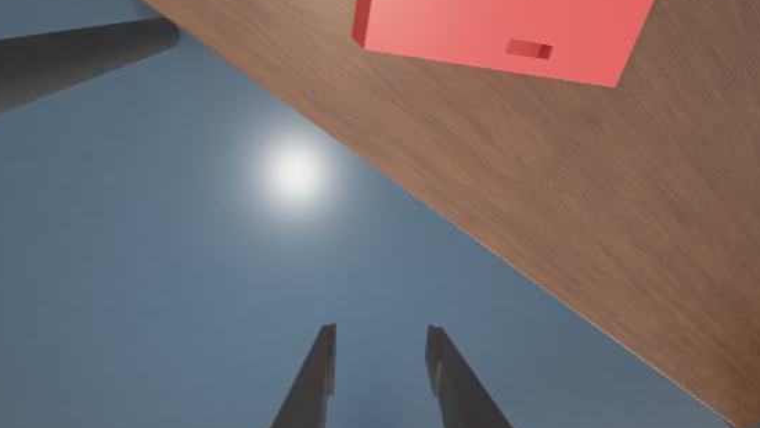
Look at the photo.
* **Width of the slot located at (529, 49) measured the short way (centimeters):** 1.0
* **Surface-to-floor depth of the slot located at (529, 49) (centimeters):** 1.4
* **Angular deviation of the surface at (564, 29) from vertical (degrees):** 90
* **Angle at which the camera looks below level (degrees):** 57
